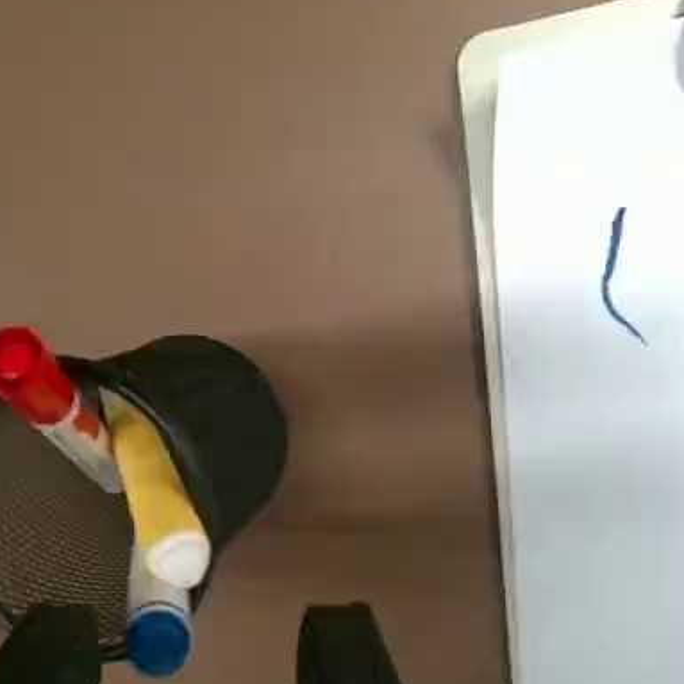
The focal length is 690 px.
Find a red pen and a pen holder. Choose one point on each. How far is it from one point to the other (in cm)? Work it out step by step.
Red pen: pixel (20, 370), depth ≈ 15.1 cm
Pen holder: pixel (33, 533), depth ≈ 23.3 cm
Gap in the image plane ≈ 5.5 cm
Depth gap = 23.3 - 15.1 = 8.2 cm
Straight-line distance = √(gap in the image plane² + depth gap²) = √(5.5² + 8.2²) = 9.9 cm
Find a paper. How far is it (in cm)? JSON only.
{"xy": [652, 429], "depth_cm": 22.9}
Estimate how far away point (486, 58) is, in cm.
22.1
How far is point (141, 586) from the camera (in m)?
0.164
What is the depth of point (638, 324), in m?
0.223
